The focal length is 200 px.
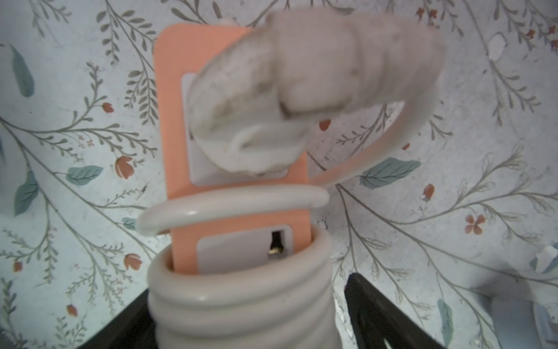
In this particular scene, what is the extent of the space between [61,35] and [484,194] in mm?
249

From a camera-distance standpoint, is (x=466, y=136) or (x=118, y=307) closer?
(x=466, y=136)

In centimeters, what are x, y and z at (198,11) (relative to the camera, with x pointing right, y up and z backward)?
(-3.6, 8.1, -10.5)

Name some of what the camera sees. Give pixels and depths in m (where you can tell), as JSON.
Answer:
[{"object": "plug", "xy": [271, 90]}, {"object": "orange power strip", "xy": [170, 136], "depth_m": 0.061}, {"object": "cream cord", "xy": [239, 302]}]

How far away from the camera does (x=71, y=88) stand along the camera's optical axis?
0.112m

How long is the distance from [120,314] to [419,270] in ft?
0.491

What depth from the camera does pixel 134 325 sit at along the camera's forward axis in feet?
0.213

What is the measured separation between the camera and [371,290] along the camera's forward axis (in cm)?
7.8

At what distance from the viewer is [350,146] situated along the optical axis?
11.0 cm

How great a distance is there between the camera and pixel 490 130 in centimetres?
10.4

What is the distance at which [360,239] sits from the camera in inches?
4.55

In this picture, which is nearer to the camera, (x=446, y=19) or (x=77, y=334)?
(x=446, y=19)

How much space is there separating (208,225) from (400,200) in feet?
0.350

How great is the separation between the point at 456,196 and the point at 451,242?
26 mm

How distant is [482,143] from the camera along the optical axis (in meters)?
0.105

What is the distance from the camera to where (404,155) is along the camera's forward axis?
0.108 metres

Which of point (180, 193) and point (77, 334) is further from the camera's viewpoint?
point (77, 334)

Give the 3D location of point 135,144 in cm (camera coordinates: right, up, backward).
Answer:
(-7.6, 1.6, -11.4)
